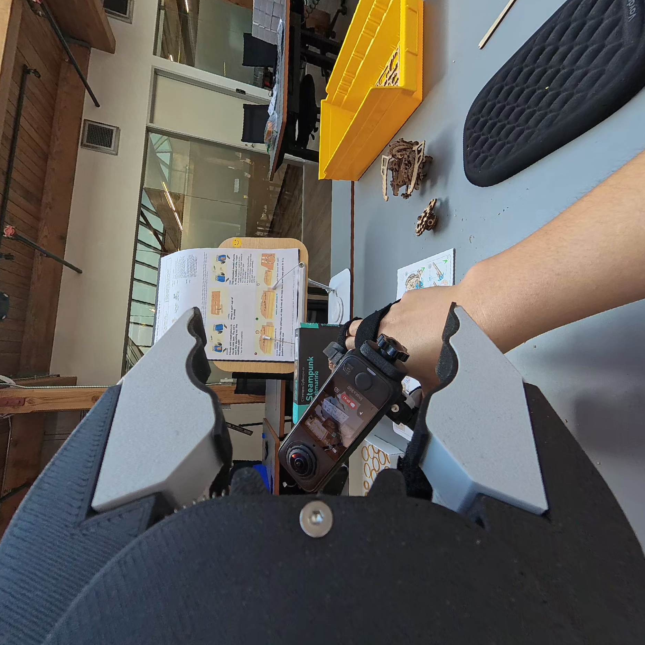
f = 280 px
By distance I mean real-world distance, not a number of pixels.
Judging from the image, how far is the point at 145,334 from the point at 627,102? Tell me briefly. Roughly 471.6 cm in a straight line.
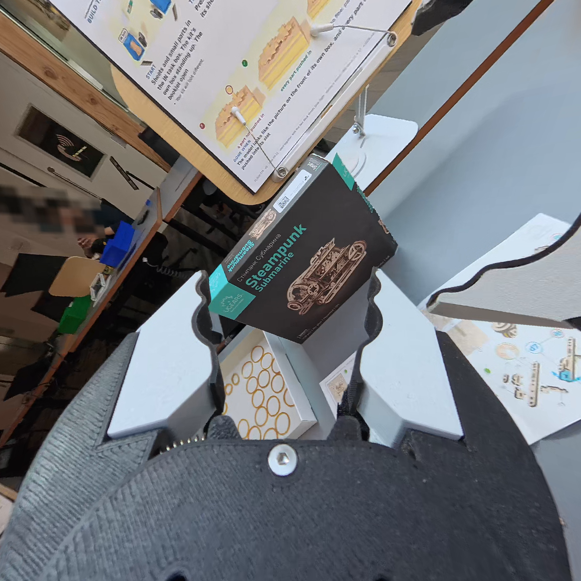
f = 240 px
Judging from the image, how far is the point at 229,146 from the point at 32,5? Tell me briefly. Roughly 416.9 cm in a straight line.
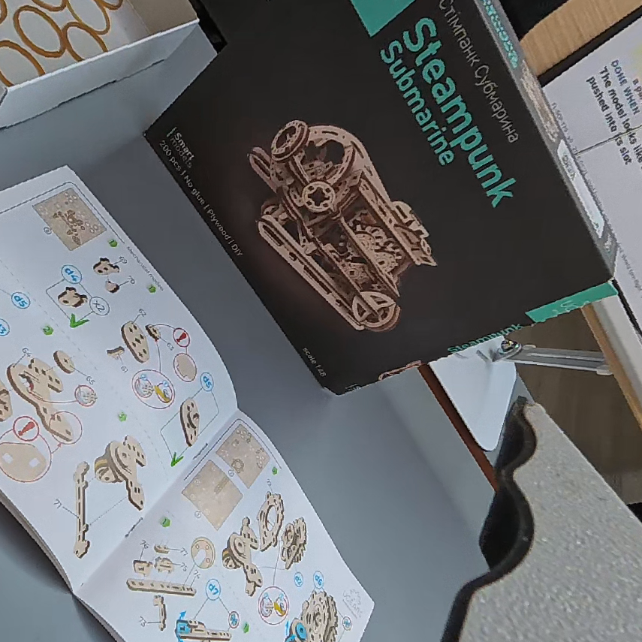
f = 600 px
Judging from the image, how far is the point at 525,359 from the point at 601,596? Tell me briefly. Roughly 53.4 cm in a straight line.
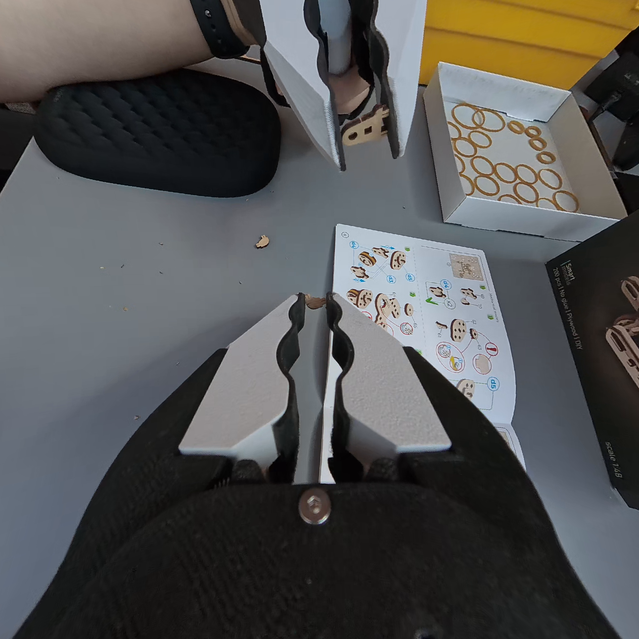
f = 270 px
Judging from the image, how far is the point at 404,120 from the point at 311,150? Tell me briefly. Roughly 17.3 cm in a straight line.
